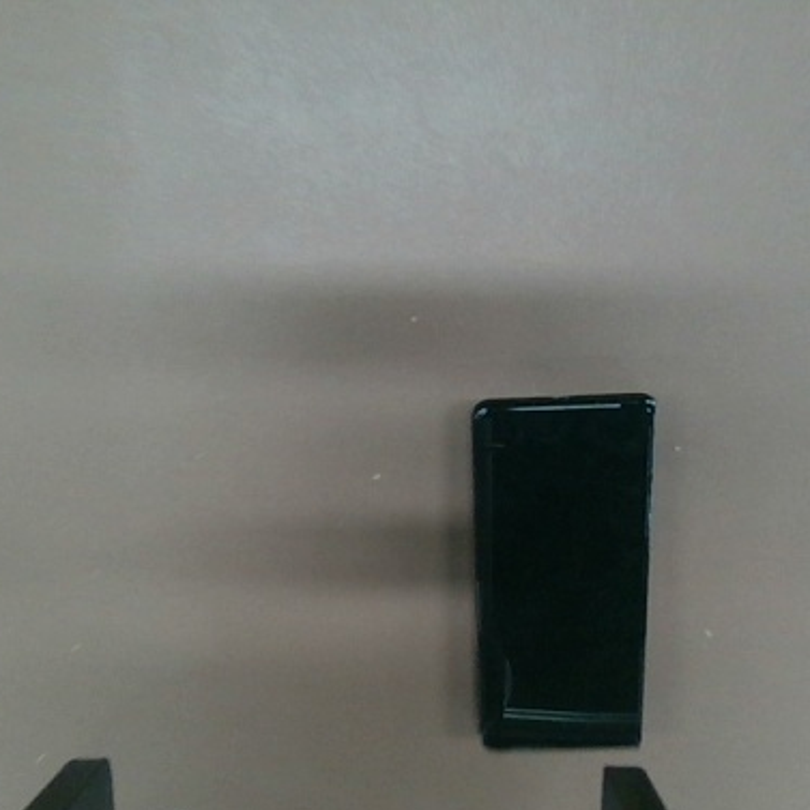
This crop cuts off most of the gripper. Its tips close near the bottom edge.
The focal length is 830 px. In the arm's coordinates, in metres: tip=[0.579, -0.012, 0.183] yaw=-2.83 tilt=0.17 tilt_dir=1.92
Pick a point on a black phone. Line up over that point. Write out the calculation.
Black phone: at (563, 576)
Where the gripper would land: (385, 497)
Gap right in the image ≈ 0.074 m
Gap up in the image ≈ -0.032 m
Image right, in the arm's axes = (cos(yaw), sin(yaw)) = (cos(-2.83), sin(-2.83)) = (-0.952, -0.307)
Image up, in the arm's axes = (-sin(yaw), cos(yaw)) = (0.307, -0.952)
Move = gap right × image right + gap up × image up = 0.074 × (-0.952, -0.307) + (-0.032) × (0.307, -0.952) = (-0.080, 0.008) m
Target = tip + move = (0.579, -0.012) + (-0.080, 0.008) = (0.499, -0.004) m
Length of the move = √((-0.080)² + 0.008²) = 0.080 m
Lined up before the move (within 0.02 m)? 0.080 ≥ 0.02, so no
